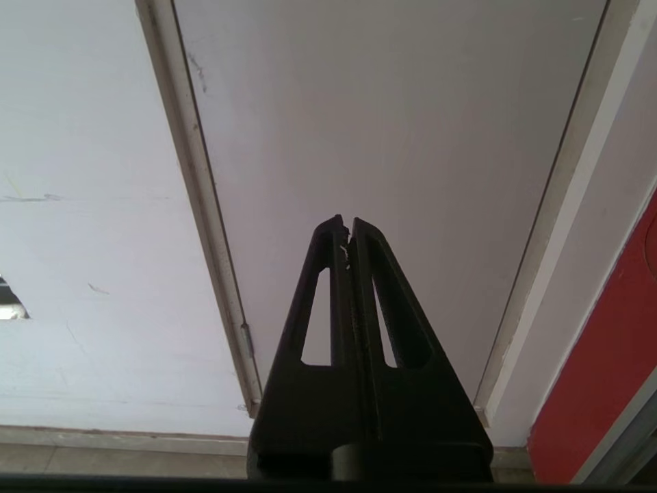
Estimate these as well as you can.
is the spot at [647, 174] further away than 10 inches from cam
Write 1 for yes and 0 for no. 1
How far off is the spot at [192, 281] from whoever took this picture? It's roughly 767 millimeters from the lens.
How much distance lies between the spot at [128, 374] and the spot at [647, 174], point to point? ~1003 millimeters
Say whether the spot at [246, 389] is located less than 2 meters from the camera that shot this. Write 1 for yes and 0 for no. 1
